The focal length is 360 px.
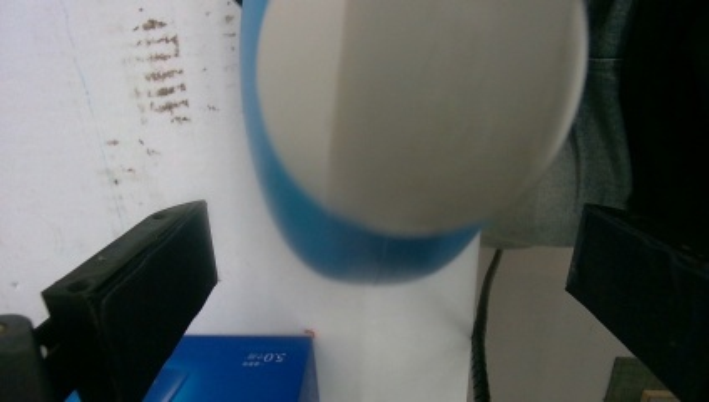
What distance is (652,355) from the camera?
0.235ft

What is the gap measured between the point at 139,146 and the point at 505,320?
1097 mm

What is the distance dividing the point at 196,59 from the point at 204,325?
0.227 metres

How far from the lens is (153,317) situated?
70 millimetres

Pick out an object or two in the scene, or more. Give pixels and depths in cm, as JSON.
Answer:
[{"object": "white cap", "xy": [418, 108], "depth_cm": 12.9}]

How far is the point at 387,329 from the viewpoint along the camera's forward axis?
324 mm

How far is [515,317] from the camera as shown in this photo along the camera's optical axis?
3.557 ft

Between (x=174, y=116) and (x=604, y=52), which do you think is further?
(x=604, y=52)

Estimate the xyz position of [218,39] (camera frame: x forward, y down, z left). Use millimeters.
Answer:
(254, -114, 96)

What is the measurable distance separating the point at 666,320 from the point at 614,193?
37.1 centimetres

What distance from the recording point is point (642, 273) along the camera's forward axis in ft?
0.240

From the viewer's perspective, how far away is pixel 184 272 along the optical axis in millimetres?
80

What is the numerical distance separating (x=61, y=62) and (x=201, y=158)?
11.8 centimetres

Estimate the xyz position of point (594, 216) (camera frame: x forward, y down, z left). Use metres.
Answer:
(0.085, 0.004, -0.056)

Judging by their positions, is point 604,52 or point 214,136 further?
point 604,52

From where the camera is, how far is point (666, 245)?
0.226ft

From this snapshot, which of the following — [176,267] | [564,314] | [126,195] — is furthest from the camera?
[564,314]

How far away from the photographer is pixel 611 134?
0.354 meters
